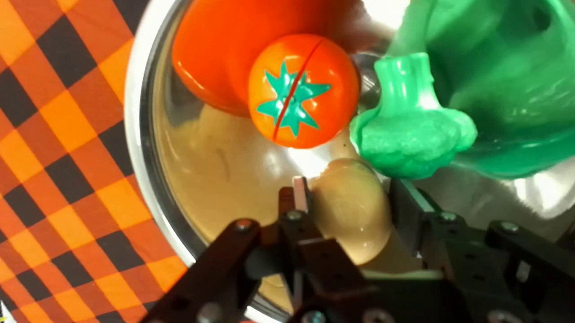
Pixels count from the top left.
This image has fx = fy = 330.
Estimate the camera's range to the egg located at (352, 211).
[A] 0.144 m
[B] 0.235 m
[A] 0.144 m
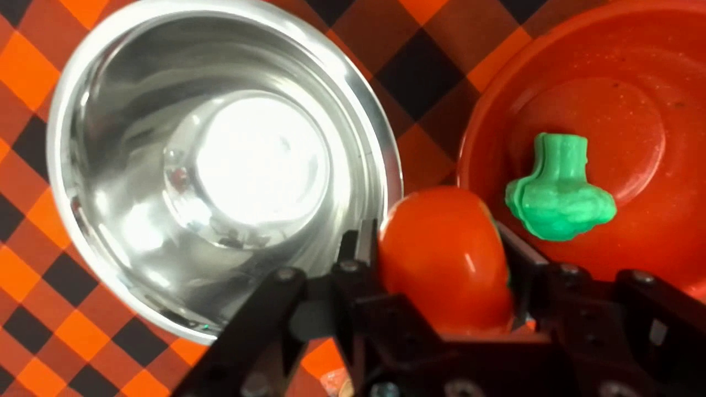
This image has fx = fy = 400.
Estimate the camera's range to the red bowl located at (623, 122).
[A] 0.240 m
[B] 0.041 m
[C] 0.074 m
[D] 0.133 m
[A] 0.240 m
